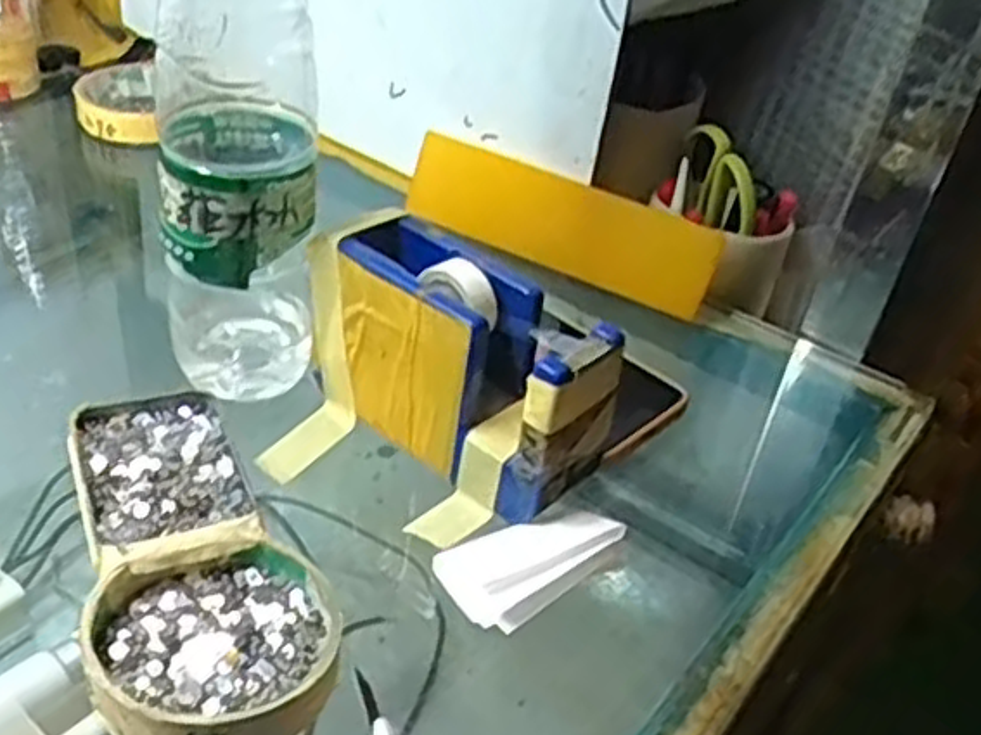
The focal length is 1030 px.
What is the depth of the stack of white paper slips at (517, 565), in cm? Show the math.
Opposite edges: (473, 623), (620, 521)
True size ≈ 6.8 cm
Size in pixels = √((620 − 473)² + (623 − 521)²) = 179 px
Distance = focal length × true size ÷ size in pixels = 1030 × 6.8 ÷ 179 = 39.1 cm
